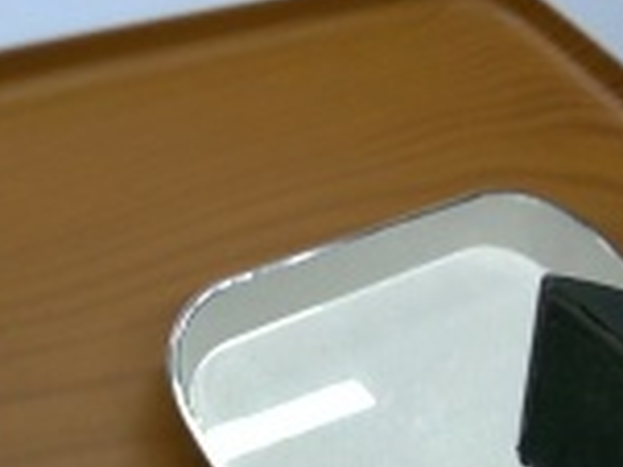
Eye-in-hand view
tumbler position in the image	No tumbler in this image
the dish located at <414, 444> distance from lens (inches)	9.4
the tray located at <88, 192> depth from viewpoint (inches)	10.3
